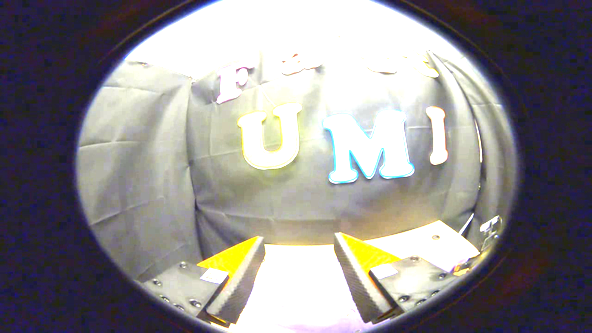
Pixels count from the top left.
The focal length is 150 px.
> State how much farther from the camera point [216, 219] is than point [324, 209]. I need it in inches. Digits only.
6.5
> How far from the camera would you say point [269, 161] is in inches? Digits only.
28.3
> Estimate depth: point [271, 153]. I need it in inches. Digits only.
28.2
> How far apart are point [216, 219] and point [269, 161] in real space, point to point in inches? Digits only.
23.4
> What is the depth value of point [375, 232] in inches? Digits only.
24.3
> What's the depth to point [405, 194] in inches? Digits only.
22.3
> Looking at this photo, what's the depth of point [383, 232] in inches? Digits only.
24.0
